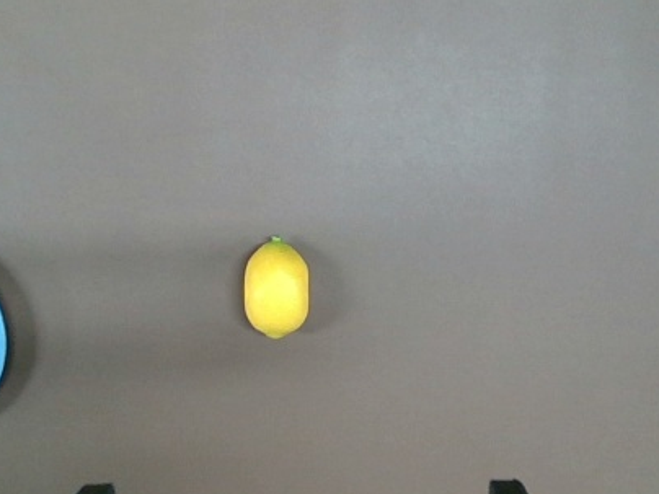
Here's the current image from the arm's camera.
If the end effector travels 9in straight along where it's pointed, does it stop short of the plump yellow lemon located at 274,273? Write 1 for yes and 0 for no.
1
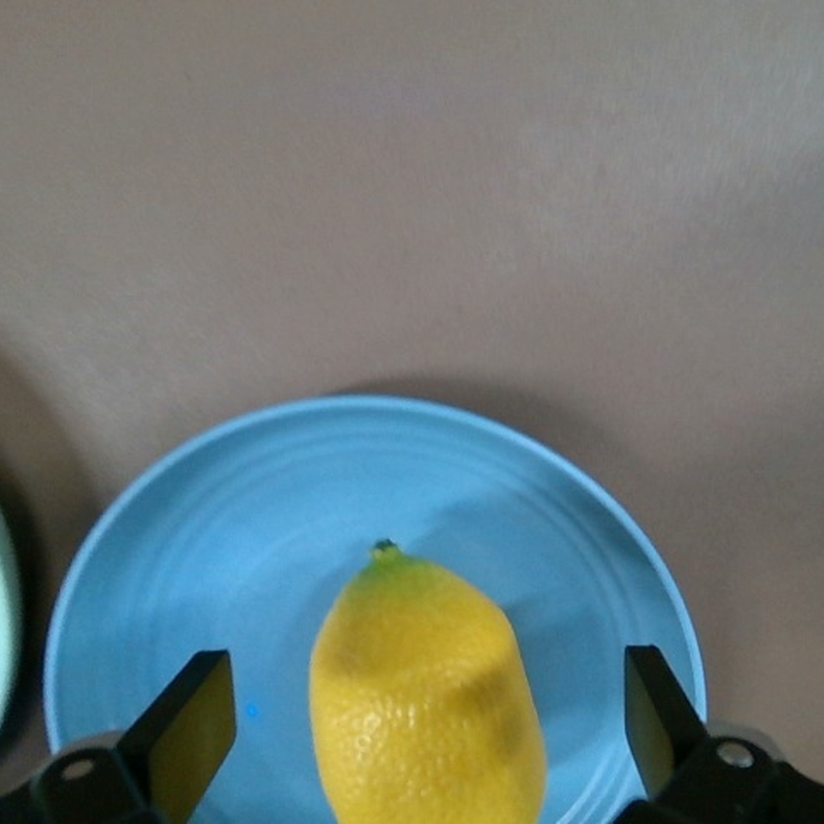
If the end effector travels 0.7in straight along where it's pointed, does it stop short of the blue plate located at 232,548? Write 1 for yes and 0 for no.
1
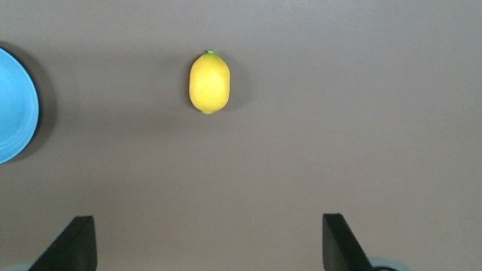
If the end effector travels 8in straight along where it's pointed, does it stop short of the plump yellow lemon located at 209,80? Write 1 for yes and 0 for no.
1
